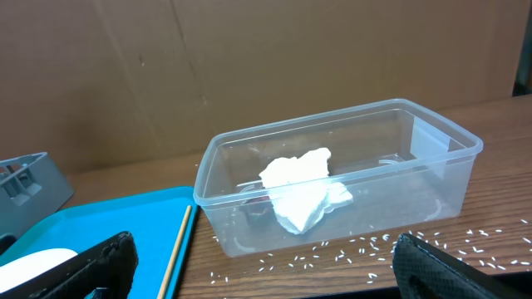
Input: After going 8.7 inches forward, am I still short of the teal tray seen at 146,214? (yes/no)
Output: yes
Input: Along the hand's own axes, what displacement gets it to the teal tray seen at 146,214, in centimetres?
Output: The gripper should go 20.0 centimetres to the left, 21.9 centimetres down and 29.3 centimetres forward.
